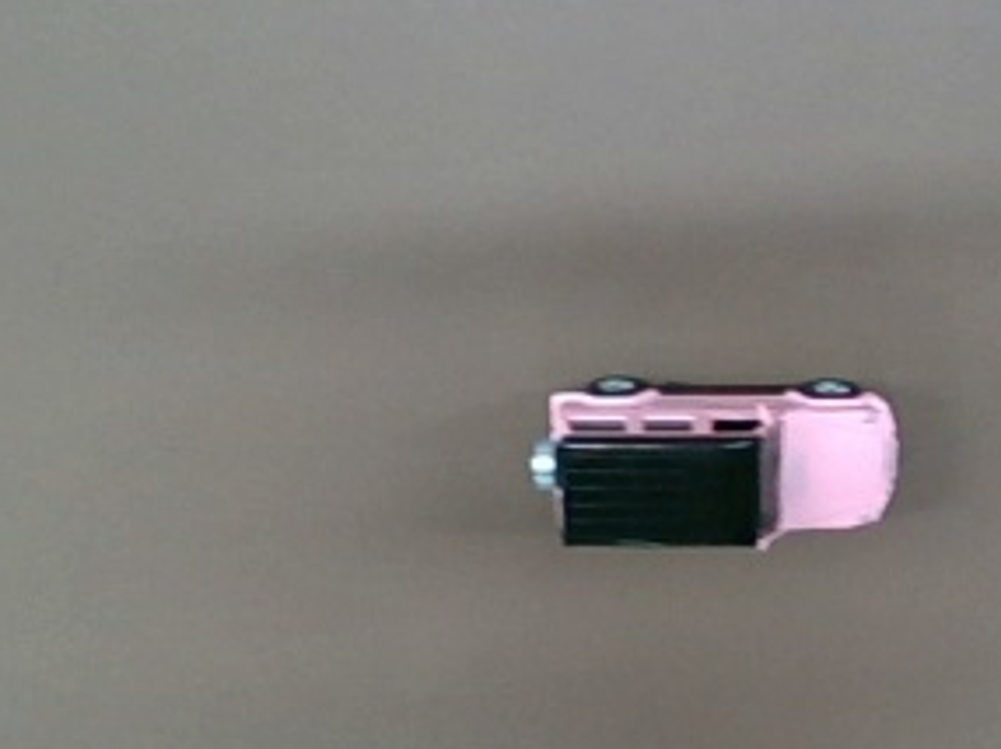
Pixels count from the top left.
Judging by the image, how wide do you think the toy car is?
approximately 5.9 centimetres
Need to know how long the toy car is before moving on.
approximately 13.0 centimetres
